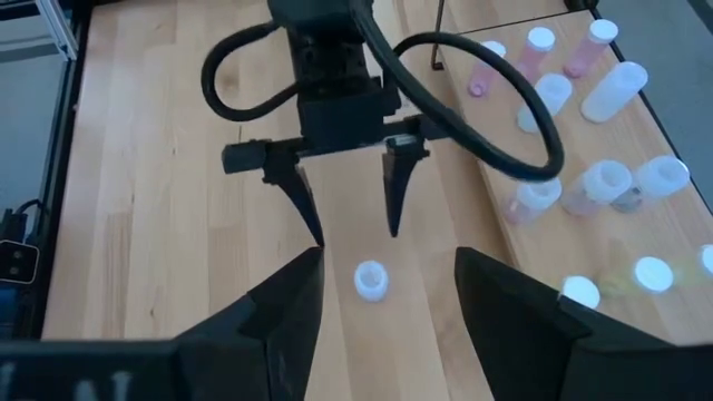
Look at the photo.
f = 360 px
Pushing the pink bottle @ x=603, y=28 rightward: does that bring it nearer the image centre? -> no
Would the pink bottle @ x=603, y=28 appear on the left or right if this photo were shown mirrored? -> left
